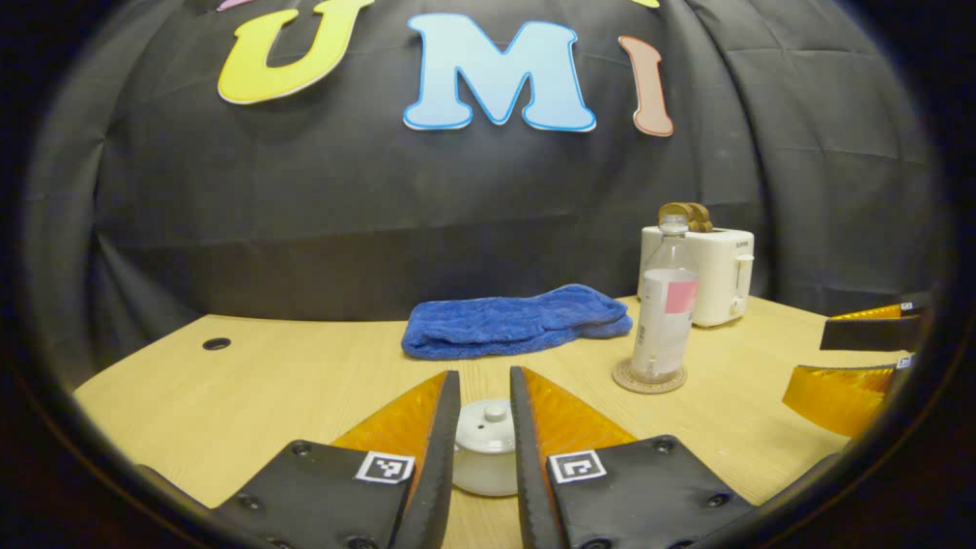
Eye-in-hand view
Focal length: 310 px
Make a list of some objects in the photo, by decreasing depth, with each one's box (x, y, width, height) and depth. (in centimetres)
- colorful letter cutout: [618, 36, 56, 101]; 60.3 cm
- colorful letter cutout: [404, 14, 192, 117]; 54.1 cm
- blue towel: [402, 284, 230, 76]; 44.4 cm
- white toaster: [638, 226, 117, 101]; 36.3 cm
- round cork coaster: [612, 359, 73, 35]; 31.3 cm
- clear plastic bottle: [629, 215, 69, 169]; 26.6 cm

